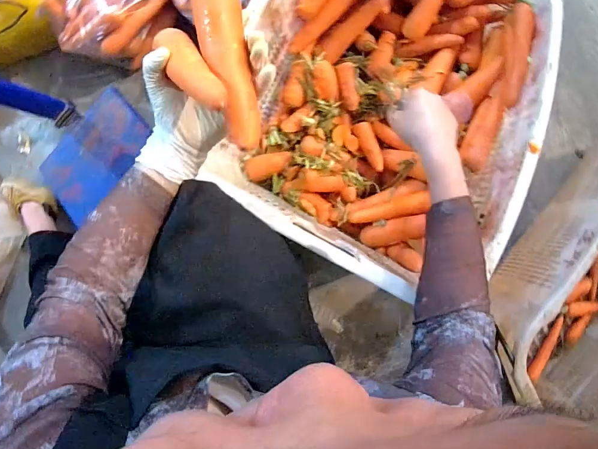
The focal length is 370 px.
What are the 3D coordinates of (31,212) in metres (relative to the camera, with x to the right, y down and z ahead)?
(-0.654, -0.016, 0.734)

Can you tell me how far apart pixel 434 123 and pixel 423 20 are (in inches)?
12.03

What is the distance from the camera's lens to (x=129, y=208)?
0.33 meters

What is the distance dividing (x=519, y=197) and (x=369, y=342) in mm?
484

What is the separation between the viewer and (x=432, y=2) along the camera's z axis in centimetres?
56.5

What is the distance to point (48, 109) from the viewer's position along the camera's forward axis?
698mm

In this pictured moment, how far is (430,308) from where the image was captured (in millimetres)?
417

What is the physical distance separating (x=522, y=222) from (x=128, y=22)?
1021 millimetres

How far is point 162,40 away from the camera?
0.33 metres

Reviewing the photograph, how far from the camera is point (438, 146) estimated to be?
41.7cm

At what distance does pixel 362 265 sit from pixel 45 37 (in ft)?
3.49

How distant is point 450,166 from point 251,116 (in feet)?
0.82

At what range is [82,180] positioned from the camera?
0.74 meters

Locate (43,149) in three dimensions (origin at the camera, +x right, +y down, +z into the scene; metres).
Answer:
(-0.721, -0.206, 0.849)

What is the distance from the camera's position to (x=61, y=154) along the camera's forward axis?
74.3cm

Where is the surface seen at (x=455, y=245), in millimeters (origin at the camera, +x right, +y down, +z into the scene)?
(180, 27, 393)

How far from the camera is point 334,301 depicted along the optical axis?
802 mm
